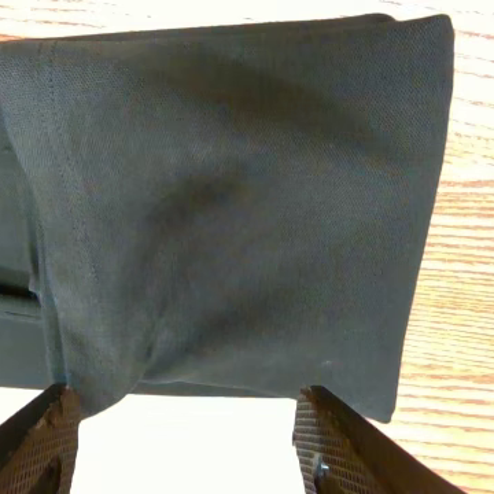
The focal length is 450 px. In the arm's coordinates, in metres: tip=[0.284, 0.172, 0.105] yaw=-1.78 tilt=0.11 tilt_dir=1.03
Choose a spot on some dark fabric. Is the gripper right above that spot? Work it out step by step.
Dark fabric: at (169, 180)
Where the gripper would land: (212, 227)
Error right in the picture ~ -0.019 m
Error up in the picture ~ 0.022 m
Picture right, in the arm's axes = (cos(yaw), sin(yaw)) = (cos(-1.78), sin(-1.78)) = (-0.208, -0.978)
Picture up, in the arm's axes = (-sin(yaw), cos(yaw)) = (0.978, -0.208)
Move = error right * picture right + error up * picture up = -0.019 * (-0.208, -0.978) + 0.022 * (0.978, -0.208) = (0.025, 0.014) m
Target = tip + move = (0.284, 0.172) + (0.025, 0.014) = (0.309, 0.186) m
Distance to move = sqrt(0.025**2 + 0.014**2) = 0.029 m
Lined up (within 0.02 m)? 0.029 >= 0.02, so no
